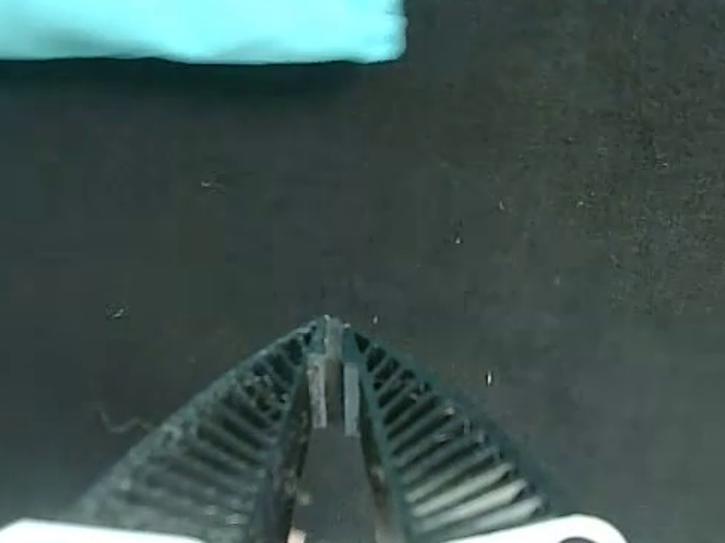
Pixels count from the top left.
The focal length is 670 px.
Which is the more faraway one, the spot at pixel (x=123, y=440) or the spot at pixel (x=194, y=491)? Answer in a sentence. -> The spot at pixel (x=123, y=440) sits farther back.
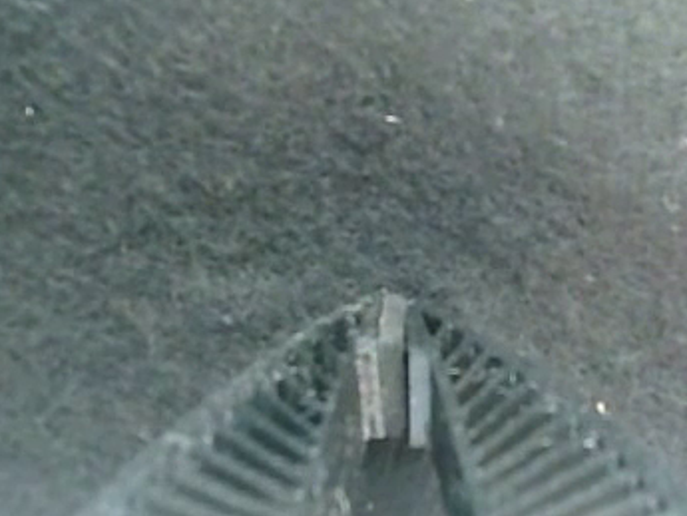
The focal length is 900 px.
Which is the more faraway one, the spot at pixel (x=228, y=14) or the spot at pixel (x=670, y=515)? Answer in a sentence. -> The spot at pixel (x=228, y=14) sits farther back.
